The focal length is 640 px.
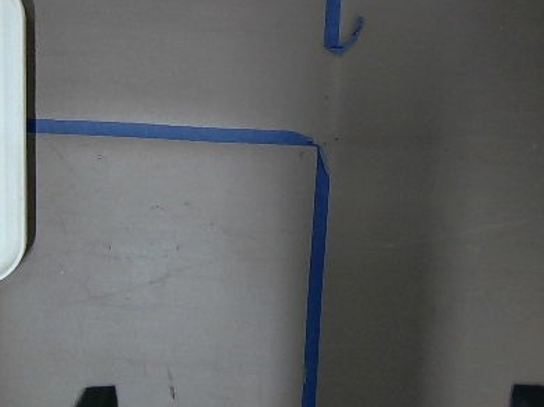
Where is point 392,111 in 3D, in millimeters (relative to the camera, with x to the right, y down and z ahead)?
(84, -65, 448)

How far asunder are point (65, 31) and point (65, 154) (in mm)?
86

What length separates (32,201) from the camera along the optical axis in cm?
46.1

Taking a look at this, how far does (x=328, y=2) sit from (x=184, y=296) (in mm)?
234

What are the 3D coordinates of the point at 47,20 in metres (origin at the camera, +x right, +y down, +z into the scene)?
(-0.155, -0.127, 0.437)

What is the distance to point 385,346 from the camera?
18.93 inches

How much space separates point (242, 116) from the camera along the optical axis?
45.0 centimetres

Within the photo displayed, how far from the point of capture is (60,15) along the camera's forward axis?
1.433 ft

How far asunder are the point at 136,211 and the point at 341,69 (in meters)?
0.177

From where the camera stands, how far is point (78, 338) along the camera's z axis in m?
0.481

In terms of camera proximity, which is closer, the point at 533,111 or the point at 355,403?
the point at 533,111

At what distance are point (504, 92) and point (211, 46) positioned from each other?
0.679 feet

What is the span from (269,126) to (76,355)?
222 mm

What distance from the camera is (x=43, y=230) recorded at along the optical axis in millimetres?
465

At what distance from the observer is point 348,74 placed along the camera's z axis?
0.443 metres

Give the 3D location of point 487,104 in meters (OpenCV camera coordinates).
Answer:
(0.151, -0.069, 0.447)

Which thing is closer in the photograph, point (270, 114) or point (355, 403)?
point (270, 114)

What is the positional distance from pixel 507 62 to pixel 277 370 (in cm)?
27.6

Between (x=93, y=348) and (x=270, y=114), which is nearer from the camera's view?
(x=270, y=114)

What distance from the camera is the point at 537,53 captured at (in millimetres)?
440

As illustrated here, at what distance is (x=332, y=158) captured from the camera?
0.455 m
